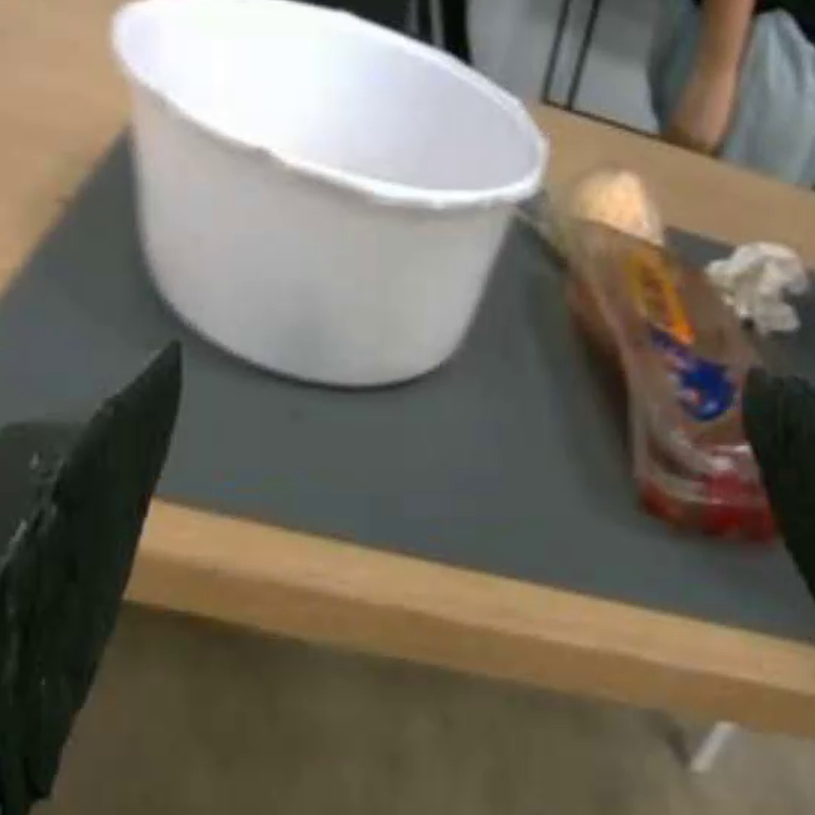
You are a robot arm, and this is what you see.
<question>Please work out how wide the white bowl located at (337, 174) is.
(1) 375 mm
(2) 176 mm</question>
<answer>(2)</answer>
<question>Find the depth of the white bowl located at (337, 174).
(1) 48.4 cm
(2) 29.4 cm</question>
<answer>(2)</answer>
